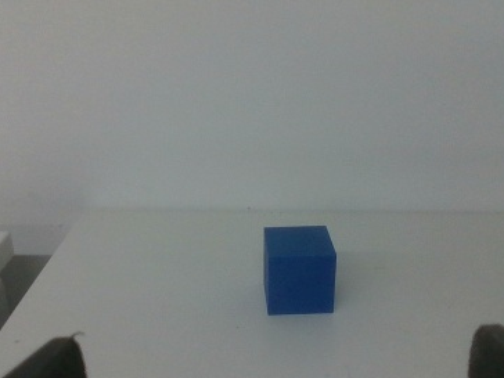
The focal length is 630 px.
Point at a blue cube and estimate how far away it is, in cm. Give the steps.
Pixel: (299, 249)
Edges: (300, 227), (300, 313)
Apparent size = 313 - 227 = 86 px
Actual size: about 6.4 cm
Distance from the camera = focal length * actual size / apparent size = 630 * 6.4 / 86 = 46.9 cm
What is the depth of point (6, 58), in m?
0.577
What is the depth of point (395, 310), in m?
0.474
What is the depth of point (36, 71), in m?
0.582
